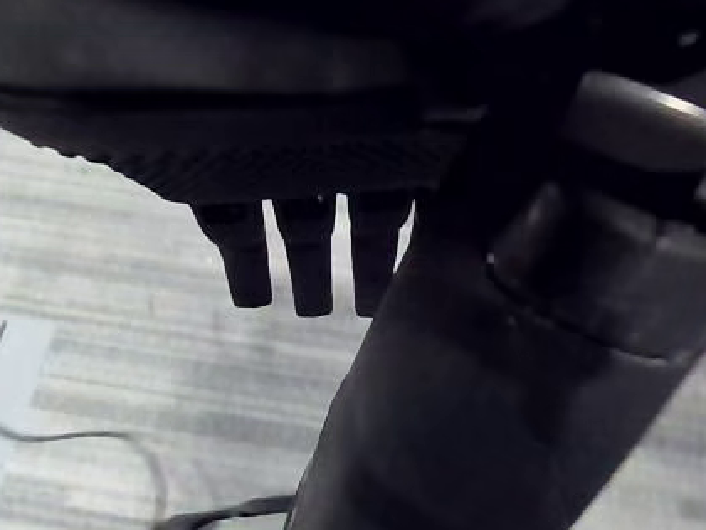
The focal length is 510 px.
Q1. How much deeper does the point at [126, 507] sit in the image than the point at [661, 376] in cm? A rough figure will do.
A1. Taking the point at [661, 376] as the reference, the point at [126, 507] is farther away by 50 centimetres.

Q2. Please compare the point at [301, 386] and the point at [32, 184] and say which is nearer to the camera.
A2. Of the point at [301, 386] and the point at [32, 184], the lower depth value goes to the point at [301, 386].

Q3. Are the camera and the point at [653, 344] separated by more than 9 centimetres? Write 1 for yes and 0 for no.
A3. 0

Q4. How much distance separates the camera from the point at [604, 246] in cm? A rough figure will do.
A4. The z-distance from the camera to the point at [604, 246] is 6 centimetres.

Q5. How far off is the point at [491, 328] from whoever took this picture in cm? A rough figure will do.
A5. In this image, the depth of the point at [491, 328] is roughly 6 centimetres.

